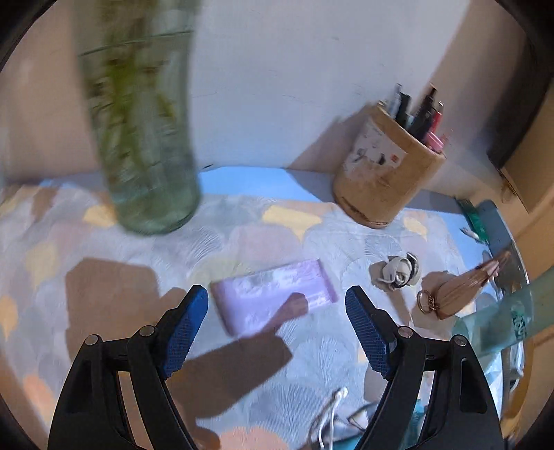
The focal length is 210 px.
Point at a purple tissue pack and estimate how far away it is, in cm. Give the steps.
Location: (252, 303)
Opposite edges: (268, 270), (281, 324)
Size in pixels = sqrt((281 - 268)**2 + (324 - 270)**2) = 56 px
True size ~ 3.8 cm
Depth = focal length * true size / size in pixels = 210 * 3.8 / 56 = 14.2 cm
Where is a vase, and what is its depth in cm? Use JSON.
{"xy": [151, 152], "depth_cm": 13.0}
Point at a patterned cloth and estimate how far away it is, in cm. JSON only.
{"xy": [225, 377], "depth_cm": 11.7}
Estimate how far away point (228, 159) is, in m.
0.23
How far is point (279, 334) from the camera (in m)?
0.14
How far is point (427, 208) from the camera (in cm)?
30.3
